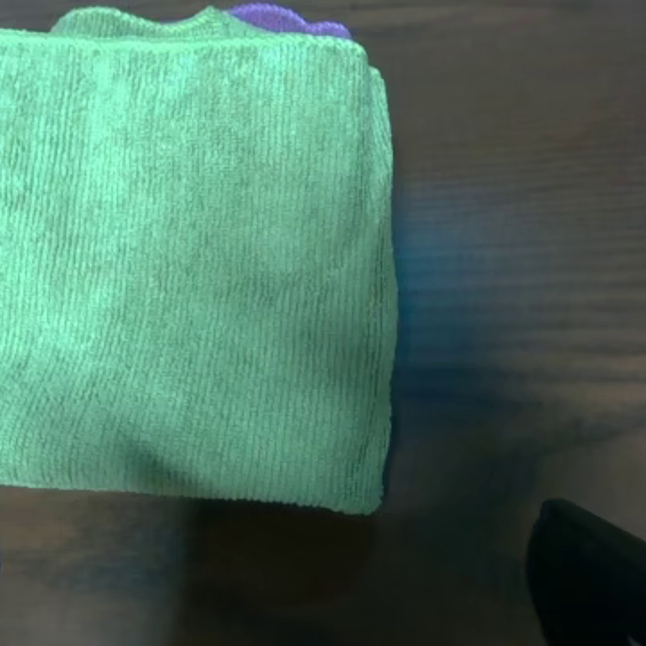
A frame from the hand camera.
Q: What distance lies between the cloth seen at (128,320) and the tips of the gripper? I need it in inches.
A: 3.1
